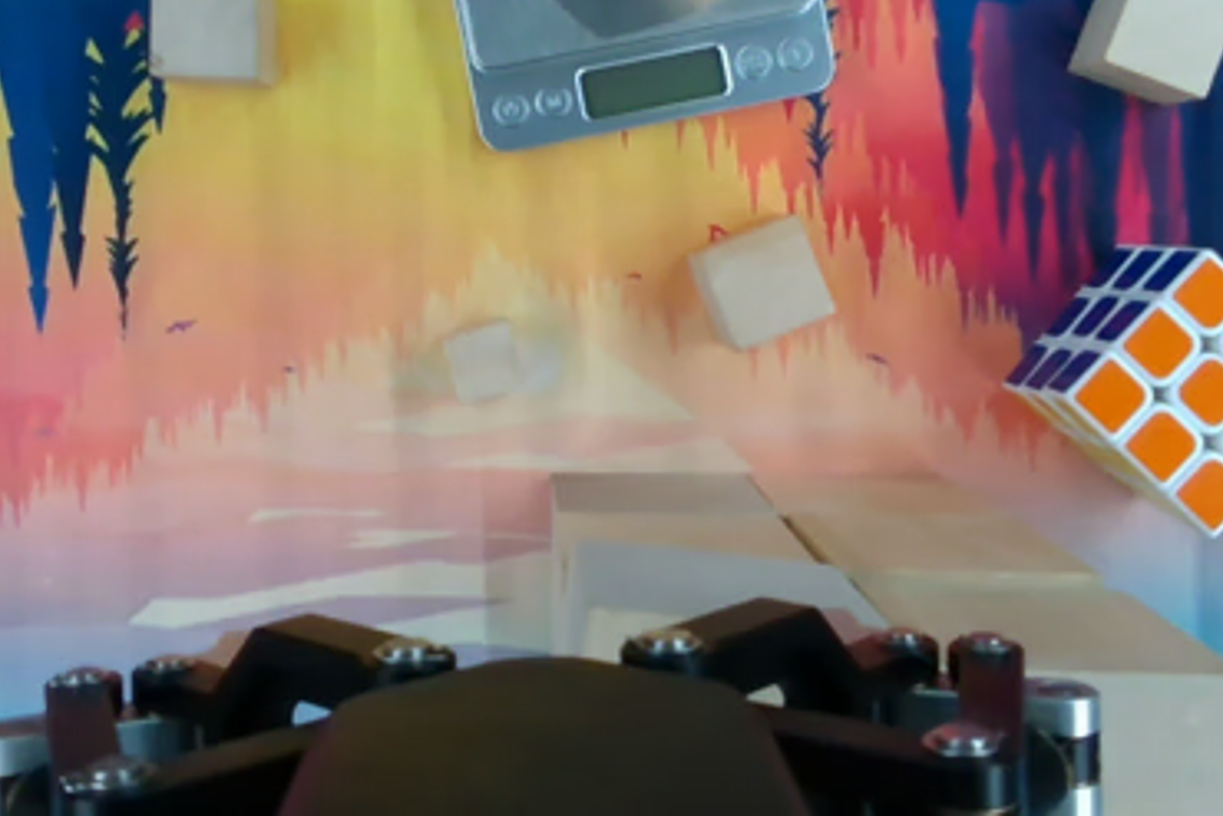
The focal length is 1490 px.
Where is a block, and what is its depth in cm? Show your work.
Pixel: (1165, 18)
Edge pixels: (1093, 10), (1219, 58)
Size in pixels = √((1219 − 1093)² + (58 − 10)²) = 135 px
Actual size ≈ 3.7 cm
Distance = focal length × actual size ÷ size in pixels = 1490 × 3.7 ÷ 135 = 40.8 cm
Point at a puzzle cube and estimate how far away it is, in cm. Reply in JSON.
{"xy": [1171, 371], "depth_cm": 39.6}
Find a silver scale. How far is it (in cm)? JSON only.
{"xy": [596, 57], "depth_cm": 43.6}
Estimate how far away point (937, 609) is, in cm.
29.2
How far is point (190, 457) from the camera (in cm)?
44.7
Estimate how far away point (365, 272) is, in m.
0.447
